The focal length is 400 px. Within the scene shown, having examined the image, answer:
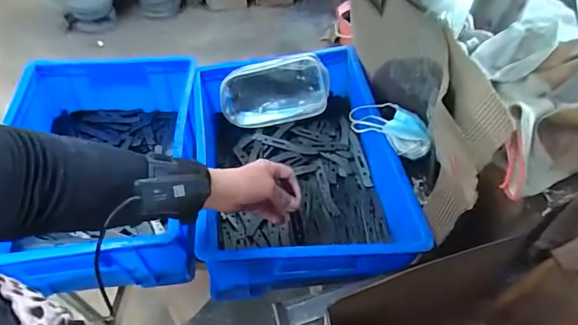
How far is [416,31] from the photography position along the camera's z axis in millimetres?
517

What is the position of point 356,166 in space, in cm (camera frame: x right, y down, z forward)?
(11.9, 0.8, 71.0)

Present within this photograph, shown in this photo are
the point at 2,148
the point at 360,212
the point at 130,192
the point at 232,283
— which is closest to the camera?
the point at 2,148

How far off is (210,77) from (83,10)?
1.58m

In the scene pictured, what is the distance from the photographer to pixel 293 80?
0.72 meters

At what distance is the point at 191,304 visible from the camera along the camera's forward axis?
3.527 feet

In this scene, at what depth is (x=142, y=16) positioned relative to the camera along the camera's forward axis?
2.09m

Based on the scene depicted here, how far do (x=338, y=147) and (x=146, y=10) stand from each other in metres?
1.78

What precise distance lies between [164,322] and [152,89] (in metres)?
0.67

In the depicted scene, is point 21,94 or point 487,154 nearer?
point 487,154

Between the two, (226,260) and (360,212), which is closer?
(226,260)

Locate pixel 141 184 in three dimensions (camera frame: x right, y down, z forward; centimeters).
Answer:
(-14.0, 2.1, 38.2)

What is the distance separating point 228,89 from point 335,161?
0.775 feet

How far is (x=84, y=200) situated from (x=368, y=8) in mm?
478

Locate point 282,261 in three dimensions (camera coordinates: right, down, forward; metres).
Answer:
(-0.008, 0.122, 0.499)

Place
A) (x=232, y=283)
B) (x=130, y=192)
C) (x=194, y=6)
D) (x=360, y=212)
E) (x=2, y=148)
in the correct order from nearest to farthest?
(x=2, y=148) < (x=130, y=192) < (x=232, y=283) < (x=360, y=212) < (x=194, y=6)

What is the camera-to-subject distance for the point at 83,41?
2.17 meters

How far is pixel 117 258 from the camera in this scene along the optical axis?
1.761ft

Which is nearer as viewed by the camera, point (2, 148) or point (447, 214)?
point (2, 148)

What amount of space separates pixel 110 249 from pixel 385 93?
47.2 centimetres

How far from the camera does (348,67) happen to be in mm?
780

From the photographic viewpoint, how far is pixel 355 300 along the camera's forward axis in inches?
15.07

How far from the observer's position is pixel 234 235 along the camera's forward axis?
633 mm
